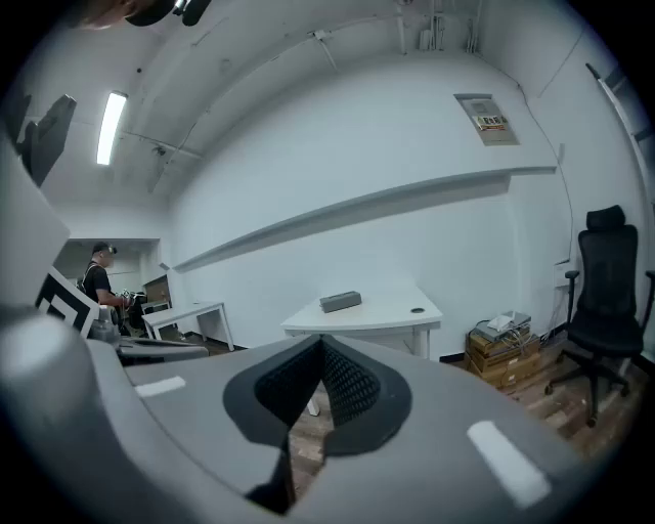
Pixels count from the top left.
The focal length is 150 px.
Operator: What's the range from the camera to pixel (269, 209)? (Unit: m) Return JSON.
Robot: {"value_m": 1.40}
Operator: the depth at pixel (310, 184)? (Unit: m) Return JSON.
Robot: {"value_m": 1.23}
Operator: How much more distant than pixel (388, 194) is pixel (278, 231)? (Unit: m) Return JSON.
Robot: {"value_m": 0.43}
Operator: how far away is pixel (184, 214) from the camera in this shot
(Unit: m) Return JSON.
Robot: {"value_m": 2.16}
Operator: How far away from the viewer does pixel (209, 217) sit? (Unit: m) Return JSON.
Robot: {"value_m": 1.82}
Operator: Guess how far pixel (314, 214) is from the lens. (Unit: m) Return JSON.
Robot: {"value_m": 1.34}
